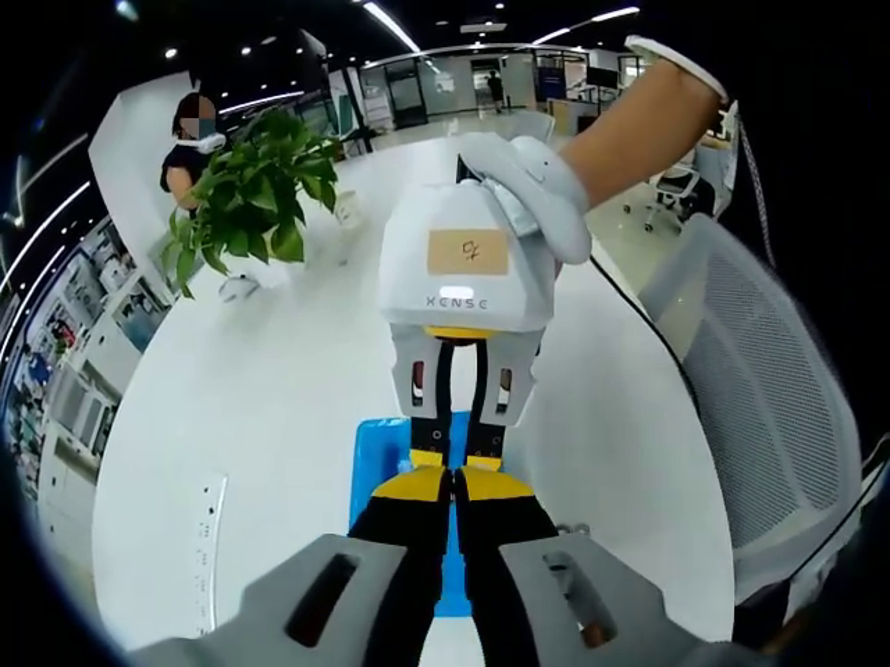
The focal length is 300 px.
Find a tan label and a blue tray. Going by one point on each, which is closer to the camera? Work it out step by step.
Tan label: at (455, 250), depth ~ 9.1 cm
Blue tray: at (381, 438), depth ~ 25.8 cm
Depths: 9.1 < 25.8
Answer: tan label
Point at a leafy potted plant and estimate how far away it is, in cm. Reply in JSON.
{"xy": [248, 214], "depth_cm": 36.1}
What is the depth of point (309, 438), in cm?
29.7
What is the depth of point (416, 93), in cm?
420.6
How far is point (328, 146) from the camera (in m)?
0.420
